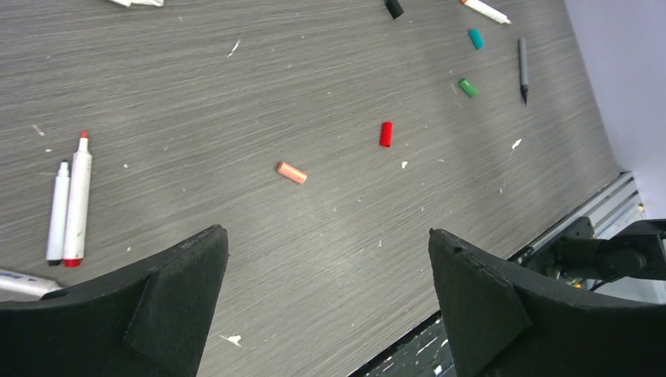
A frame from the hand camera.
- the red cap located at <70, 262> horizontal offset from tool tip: Left: 20.7 cm.
